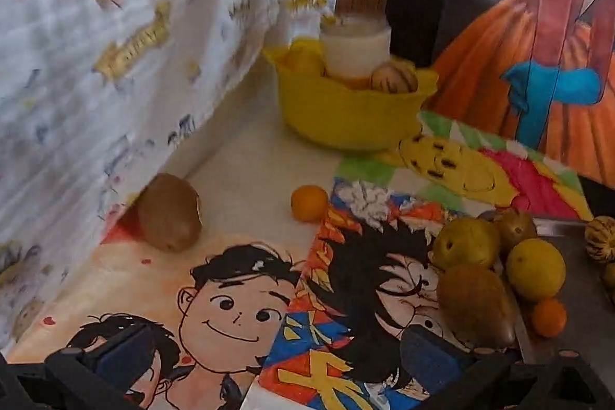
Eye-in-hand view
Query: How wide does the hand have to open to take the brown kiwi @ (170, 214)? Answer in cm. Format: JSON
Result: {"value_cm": 4.9}
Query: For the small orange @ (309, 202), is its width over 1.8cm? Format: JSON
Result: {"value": true}
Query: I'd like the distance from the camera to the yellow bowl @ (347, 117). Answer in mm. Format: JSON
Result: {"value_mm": 399}
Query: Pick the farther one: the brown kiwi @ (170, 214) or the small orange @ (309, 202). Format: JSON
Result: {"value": "small orange"}
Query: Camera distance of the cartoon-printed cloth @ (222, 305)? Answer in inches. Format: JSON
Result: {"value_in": 10.8}
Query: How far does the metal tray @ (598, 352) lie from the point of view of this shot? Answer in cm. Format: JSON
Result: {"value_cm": 24.8}
